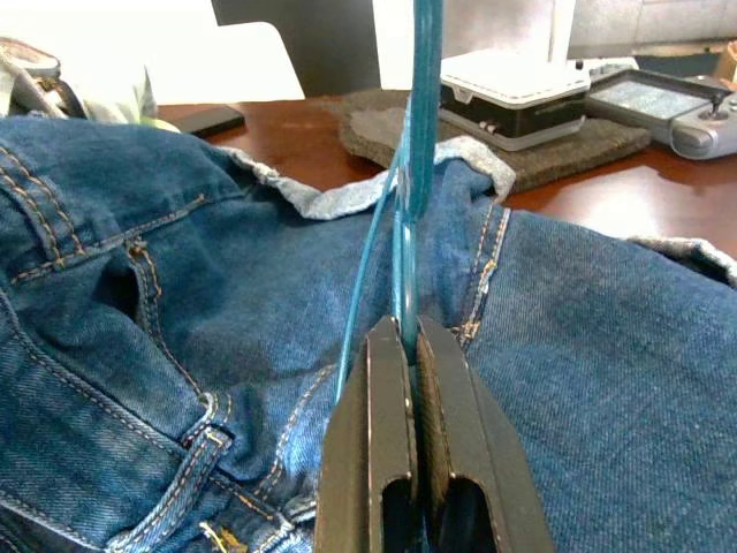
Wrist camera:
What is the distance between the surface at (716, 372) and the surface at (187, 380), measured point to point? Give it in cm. About 16.9 cm
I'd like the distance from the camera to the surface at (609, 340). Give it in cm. About 15.3 cm
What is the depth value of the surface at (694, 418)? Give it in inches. About 5.1 in
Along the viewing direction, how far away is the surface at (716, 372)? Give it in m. About 0.138 m
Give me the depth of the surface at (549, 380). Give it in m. About 0.145 m
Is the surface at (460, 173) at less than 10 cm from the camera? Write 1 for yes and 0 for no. 0
